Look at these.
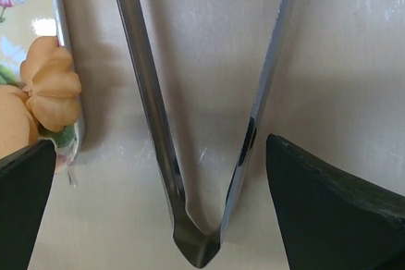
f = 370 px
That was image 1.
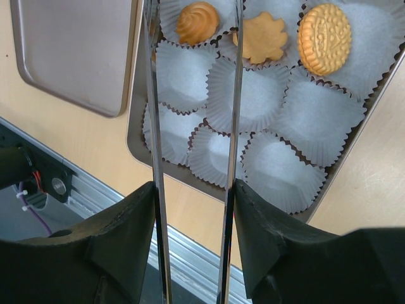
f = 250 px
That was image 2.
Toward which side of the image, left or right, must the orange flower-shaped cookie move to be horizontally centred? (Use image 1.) right
